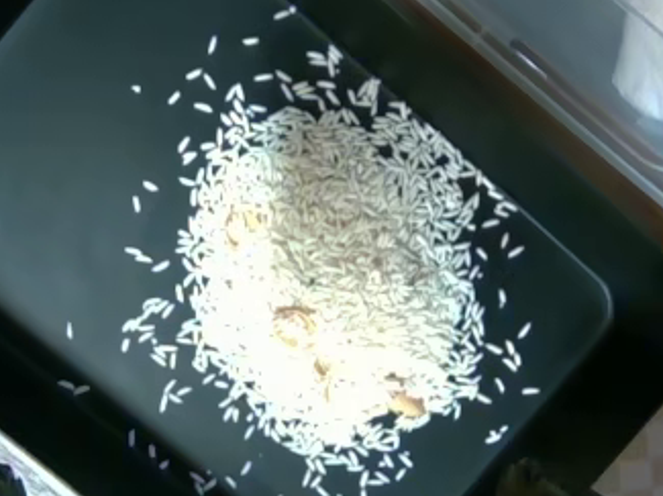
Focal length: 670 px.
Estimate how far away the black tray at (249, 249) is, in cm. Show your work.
Real span ≈ 19.3 cm
Edges: (65, 476), (426, 33)
Span in the image = √((426 - 65)² + (476 - 33)²) = 571 px
Distance = focal length × real span / span in the image = 670 × 19.3 / 571 = 22.6 cm
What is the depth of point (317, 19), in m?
0.245
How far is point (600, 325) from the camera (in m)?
0.257
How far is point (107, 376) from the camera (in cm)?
25.2
